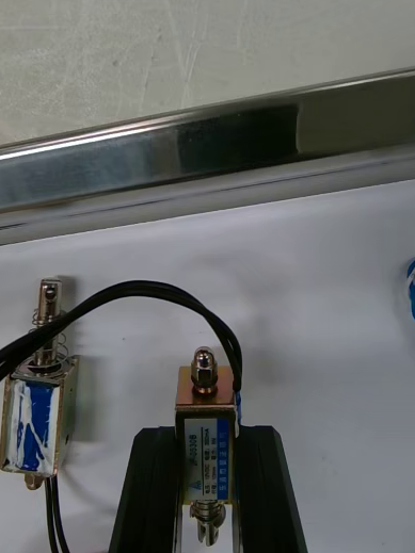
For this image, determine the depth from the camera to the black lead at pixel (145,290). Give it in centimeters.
About 11.2 cm
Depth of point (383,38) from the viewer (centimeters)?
About 9.1 cm
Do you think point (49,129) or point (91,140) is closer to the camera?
Point (91,140)
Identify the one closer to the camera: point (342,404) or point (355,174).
Point (355,174)
